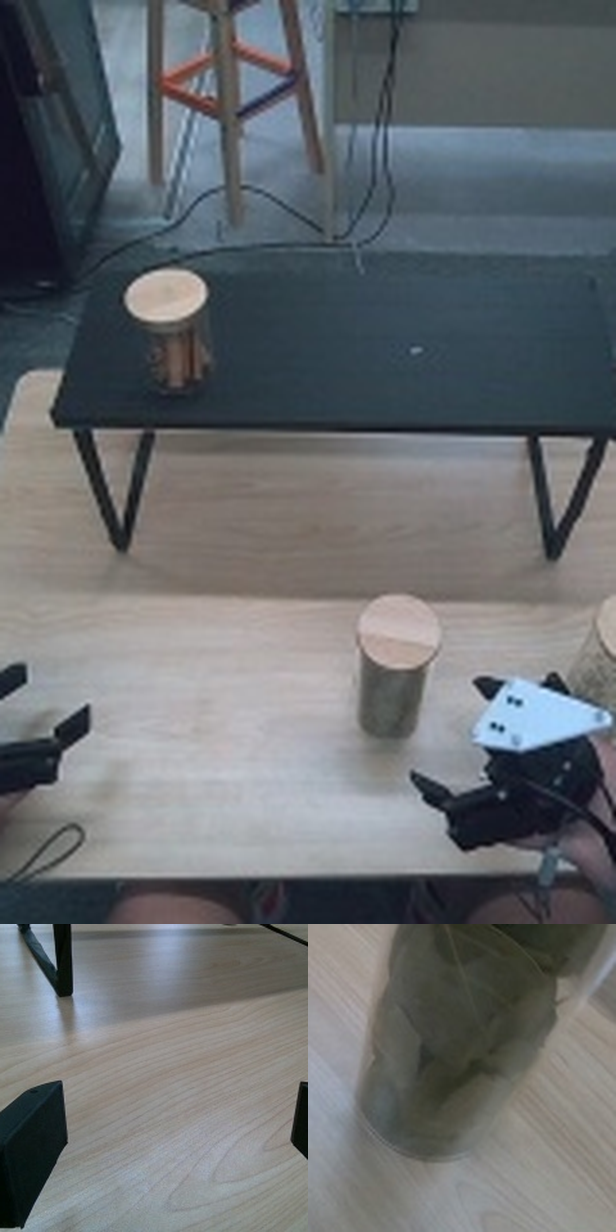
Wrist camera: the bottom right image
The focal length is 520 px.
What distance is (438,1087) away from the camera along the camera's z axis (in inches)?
7.98

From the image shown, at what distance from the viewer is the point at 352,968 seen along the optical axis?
0.32 meters

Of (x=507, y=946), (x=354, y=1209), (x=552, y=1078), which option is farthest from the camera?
(x=552, y=1078)

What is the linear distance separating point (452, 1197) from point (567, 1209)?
0.05 metres

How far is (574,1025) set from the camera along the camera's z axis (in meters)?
0.33

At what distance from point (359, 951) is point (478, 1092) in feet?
0.54

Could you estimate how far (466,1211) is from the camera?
0.25 m

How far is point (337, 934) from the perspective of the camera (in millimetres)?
331

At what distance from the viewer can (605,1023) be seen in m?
0.33

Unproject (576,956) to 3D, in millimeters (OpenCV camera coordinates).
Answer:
(30, -33, 147)

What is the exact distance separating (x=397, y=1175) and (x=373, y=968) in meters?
0.14

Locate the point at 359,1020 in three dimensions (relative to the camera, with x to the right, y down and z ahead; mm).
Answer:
(-59, -33, 295)

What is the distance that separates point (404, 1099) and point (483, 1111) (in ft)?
0.11

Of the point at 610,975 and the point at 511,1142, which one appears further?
the point at 610,975

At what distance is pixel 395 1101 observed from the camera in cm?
22.4

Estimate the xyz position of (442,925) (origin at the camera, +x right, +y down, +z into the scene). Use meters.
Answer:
(-0.006, -0.043, 0.145)

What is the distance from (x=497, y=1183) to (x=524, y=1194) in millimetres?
13

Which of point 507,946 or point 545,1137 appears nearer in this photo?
point 507,946

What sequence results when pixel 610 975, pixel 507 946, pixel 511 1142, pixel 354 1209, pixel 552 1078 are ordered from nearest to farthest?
pixel 507 946
pixel 354 1209
pixel 511 1142
pixel 552 1078
pixel 610 975

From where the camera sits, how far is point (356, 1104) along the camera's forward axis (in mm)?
262

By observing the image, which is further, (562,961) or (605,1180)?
(605,1180)

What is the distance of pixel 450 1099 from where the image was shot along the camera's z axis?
0.21 meters

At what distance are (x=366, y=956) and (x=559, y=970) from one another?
7.93 inches
